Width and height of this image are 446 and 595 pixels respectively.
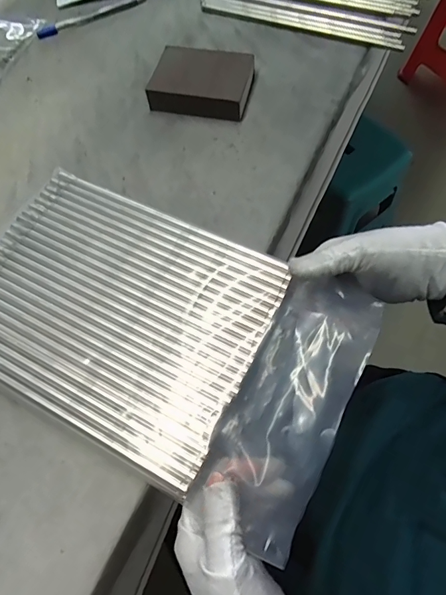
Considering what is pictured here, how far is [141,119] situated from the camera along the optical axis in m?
0.40

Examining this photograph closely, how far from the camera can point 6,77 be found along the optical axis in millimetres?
449

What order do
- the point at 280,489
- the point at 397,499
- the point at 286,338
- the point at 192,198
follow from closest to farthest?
the point at 397,499 < the point at 280,489 < the point at 286,338 < the point at 192,198

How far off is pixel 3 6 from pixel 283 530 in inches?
26.30

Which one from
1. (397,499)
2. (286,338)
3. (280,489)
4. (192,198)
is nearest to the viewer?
(397,499)

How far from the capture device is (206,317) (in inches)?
11.44

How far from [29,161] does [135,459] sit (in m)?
0.31

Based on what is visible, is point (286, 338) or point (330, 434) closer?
point (330, 434)

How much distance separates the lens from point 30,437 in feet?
0.91

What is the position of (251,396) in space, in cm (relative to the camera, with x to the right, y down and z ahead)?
(2.1, 7.0, 27.7)

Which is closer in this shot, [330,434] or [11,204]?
[330,434]

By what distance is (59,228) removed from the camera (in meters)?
0.34

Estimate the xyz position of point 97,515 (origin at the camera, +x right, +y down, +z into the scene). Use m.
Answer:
(-0.081, 0.141, 0.252)

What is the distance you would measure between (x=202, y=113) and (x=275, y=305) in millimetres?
223

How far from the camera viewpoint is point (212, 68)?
0.39 meters

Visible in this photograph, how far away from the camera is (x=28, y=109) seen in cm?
42.2

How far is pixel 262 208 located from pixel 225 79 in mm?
145

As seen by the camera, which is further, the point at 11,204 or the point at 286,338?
the point at 11,204

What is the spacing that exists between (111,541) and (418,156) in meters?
1.64

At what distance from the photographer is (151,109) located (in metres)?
0.41

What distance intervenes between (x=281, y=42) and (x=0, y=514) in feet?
1.66

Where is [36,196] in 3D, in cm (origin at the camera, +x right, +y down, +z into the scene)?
(-17.0, -9.1, 35.4)

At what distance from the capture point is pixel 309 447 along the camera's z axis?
0.829 ft
